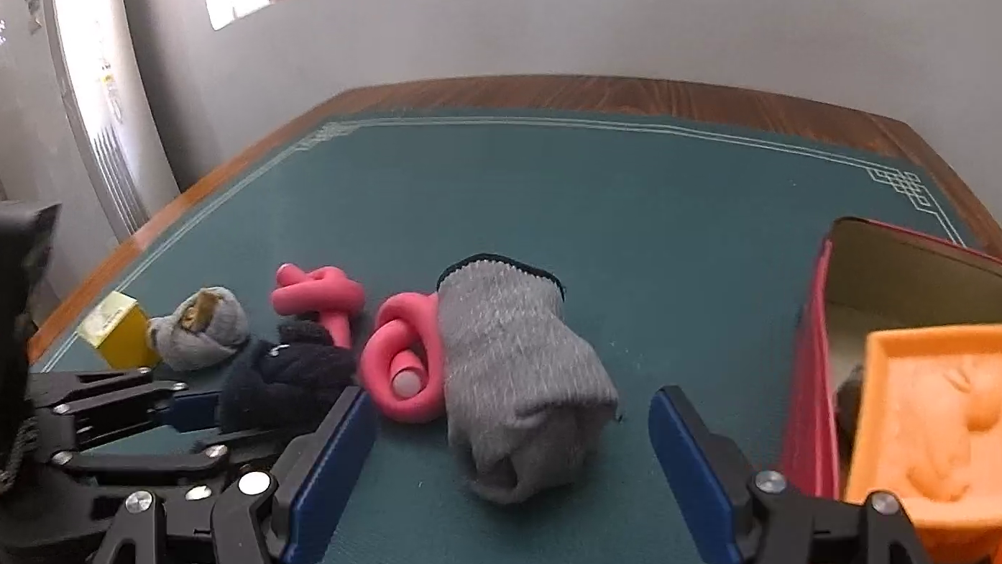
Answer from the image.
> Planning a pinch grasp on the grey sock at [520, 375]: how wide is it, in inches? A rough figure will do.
2 inches
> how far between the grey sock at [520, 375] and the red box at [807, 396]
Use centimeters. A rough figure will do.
10 centimeters
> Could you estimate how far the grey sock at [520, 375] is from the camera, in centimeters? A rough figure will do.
13 centimeters
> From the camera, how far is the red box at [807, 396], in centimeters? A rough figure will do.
13 centimeters
